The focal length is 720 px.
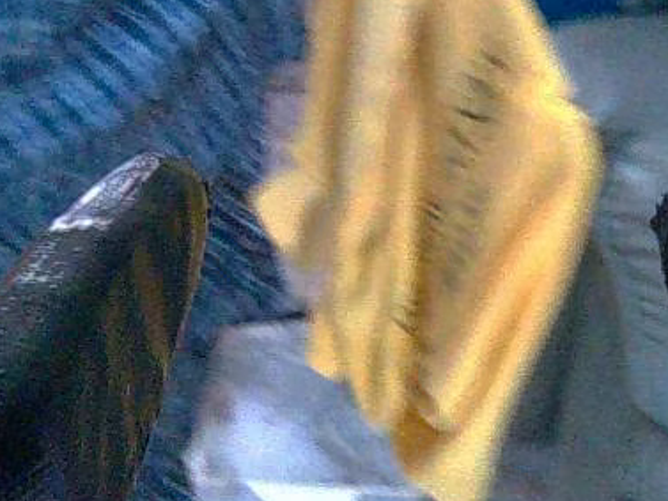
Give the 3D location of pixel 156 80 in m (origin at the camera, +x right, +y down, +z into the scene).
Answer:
(-0.089, -0.086, 0.360)

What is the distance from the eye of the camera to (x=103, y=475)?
0.241ft

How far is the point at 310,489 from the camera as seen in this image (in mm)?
981

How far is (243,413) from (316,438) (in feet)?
0.373

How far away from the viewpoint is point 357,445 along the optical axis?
102.5cm

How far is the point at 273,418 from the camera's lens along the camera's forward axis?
106.1 cm

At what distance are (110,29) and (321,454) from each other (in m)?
0.785

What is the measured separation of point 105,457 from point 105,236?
0.071 feet

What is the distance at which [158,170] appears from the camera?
0.092 metres

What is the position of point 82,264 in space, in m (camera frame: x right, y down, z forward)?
(-0.024, 0.001, 0.071)

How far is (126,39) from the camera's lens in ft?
1.132

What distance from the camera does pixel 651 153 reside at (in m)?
0.536

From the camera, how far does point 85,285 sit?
0.069 metres

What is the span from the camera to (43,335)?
0.064 meters

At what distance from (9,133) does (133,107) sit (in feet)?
0.201

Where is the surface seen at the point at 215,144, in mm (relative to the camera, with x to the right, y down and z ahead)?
(-74, -67, 447)

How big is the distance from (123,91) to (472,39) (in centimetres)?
16.9

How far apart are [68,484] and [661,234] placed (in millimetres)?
81
